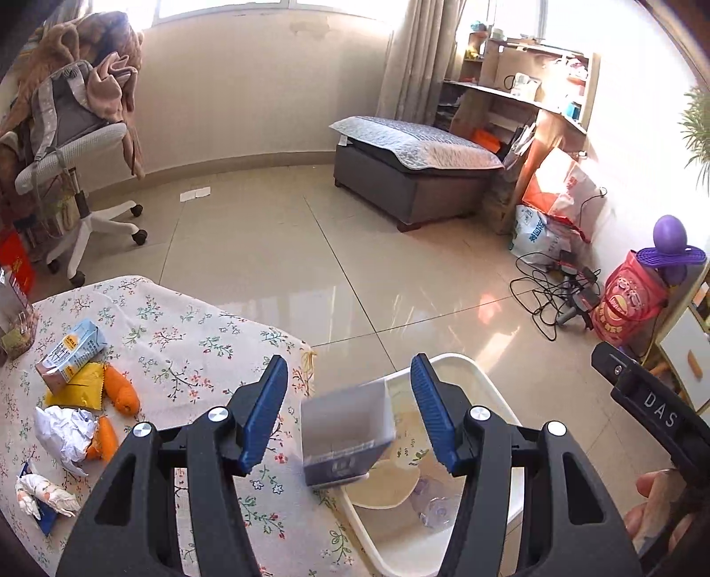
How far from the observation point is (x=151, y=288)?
0.361 meters

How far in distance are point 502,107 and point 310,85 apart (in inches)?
45.97

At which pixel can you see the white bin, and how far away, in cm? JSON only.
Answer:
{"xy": [462, 369], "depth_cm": 32.4}

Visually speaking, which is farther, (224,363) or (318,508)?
(224,363)

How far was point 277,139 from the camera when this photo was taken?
1433 millimetres

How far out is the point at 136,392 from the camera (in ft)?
0.748

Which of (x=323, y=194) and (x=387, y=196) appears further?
(x=323, y=194)

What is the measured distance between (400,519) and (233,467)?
42.3 cm

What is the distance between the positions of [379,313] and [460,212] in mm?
777

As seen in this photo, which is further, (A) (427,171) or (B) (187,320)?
(A) (427,171)

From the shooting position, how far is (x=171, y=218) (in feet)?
3.272

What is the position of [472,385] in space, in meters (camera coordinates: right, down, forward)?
(0.159, 0.119, 0.316)

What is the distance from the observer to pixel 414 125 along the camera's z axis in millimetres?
1129

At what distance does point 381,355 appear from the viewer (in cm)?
63.6

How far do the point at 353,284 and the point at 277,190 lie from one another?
0.757 m

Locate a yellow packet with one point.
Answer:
(82, 389)

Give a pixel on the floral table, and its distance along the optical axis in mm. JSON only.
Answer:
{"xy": [187, 337], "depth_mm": 306}

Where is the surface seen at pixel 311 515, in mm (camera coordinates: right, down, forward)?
(-32, 183, 170)

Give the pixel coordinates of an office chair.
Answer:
(82, 203)

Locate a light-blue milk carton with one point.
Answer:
(73, 351)

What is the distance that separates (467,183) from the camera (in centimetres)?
106.0

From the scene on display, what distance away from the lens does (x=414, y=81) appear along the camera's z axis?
1.163 m
